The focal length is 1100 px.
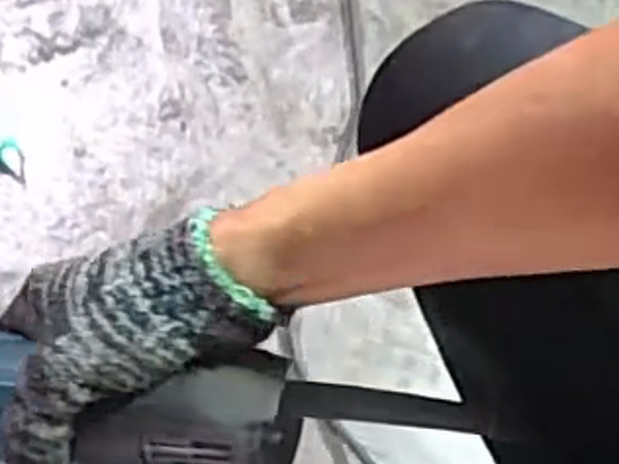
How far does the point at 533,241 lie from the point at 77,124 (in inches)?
26.14

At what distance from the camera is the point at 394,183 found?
44.6 centimetres

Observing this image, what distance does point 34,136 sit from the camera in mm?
1022

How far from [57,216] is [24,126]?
3.99 inches

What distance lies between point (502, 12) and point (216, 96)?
20.84 inches

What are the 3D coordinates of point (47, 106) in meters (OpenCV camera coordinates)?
(-0.245, -0.116, 1.039)

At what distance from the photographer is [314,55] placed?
3.453ft

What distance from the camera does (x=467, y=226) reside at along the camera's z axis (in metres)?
0.44

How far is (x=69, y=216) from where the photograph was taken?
3.221ft

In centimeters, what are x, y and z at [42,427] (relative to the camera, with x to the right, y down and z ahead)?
(-11.5, 8.4, 46.4)

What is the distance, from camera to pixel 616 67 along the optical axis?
0.42 m

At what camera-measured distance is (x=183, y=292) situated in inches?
18.17

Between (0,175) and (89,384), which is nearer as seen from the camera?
(89,384)

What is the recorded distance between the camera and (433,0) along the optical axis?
108.7 cm

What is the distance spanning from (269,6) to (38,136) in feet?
0.84

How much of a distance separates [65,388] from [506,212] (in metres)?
0.20

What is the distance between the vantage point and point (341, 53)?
1053 millimetres

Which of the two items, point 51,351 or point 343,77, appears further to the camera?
point 343,77

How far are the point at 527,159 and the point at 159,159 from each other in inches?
24.22

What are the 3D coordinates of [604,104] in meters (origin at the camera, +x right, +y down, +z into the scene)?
(0.110, -0.047, 0.416)

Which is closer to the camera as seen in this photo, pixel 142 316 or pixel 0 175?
pixel 142 316
